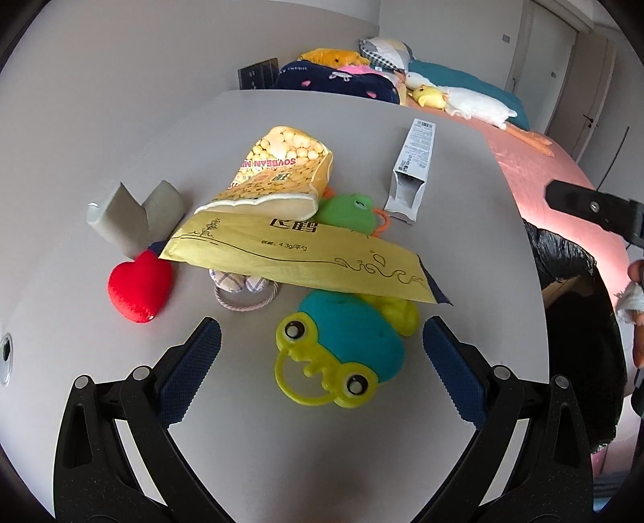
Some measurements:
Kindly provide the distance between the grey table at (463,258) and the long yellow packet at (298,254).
12.3 cm
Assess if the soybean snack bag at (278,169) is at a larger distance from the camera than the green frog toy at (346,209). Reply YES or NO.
YES
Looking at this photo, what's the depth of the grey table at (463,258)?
15.9 cm
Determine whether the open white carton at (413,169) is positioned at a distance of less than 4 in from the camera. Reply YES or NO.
NO
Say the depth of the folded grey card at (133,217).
12.1 cm
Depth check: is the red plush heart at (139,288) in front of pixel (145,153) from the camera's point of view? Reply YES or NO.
YES
